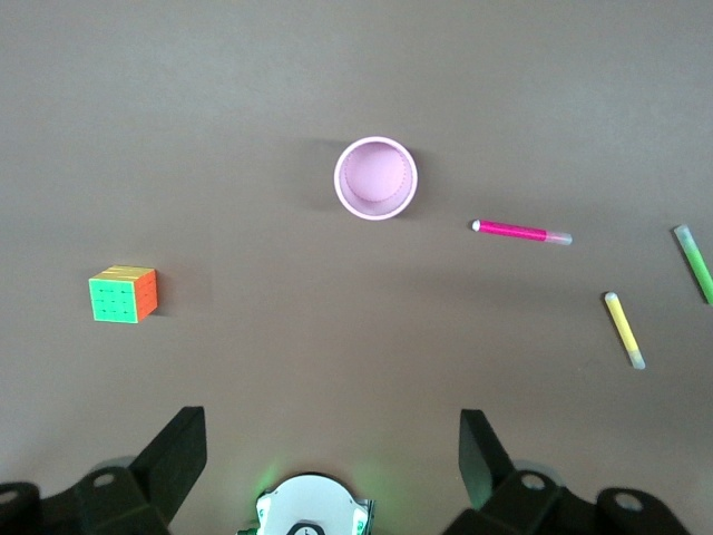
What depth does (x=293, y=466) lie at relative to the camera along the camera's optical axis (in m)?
0.716

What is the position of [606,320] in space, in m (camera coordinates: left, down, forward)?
(-0.357, 0.070, 0.619)

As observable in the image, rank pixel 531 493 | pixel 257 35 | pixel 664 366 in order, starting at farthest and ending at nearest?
pixel 664 366 → pixel 257 35 → pixel 531 493

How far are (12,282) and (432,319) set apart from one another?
61.8 centimetres

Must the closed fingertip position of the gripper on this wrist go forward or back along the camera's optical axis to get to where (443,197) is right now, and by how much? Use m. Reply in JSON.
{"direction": "forward", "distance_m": 0.409}

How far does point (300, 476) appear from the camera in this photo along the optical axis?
2.342 feet

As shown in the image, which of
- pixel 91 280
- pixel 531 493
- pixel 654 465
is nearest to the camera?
pixel 531 493

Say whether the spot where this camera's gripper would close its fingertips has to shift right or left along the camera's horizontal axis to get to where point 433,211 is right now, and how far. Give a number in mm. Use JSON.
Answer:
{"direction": "right", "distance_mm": 110}

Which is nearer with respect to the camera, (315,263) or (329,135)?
(329,135)

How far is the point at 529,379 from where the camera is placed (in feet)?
2.143

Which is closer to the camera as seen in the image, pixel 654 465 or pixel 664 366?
pixel 664 366

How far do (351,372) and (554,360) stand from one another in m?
0.304

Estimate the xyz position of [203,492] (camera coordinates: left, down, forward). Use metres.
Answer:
(0.270, 0.379, 0.740)

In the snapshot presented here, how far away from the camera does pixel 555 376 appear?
0.650 meters

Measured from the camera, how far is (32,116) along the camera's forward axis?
55.6 centimetres

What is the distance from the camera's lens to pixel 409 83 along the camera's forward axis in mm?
531

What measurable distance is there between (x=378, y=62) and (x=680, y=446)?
0.737 meters

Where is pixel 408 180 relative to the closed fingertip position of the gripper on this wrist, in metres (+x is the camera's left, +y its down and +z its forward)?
(-0.068, -0.171, 0.346)

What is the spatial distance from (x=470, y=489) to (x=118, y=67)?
0.616 metres

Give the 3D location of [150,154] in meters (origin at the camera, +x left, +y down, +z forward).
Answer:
(0.276, -0.156, 0.567)

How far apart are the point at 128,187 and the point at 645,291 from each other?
731 millimetres

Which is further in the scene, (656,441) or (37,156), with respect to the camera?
(656,441)

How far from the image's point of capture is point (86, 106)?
0.551 meters

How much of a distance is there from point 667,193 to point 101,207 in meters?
0.761

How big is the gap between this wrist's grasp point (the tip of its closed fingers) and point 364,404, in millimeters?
530

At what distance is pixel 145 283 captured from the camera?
0.593 meters

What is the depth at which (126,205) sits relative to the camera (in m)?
0.589
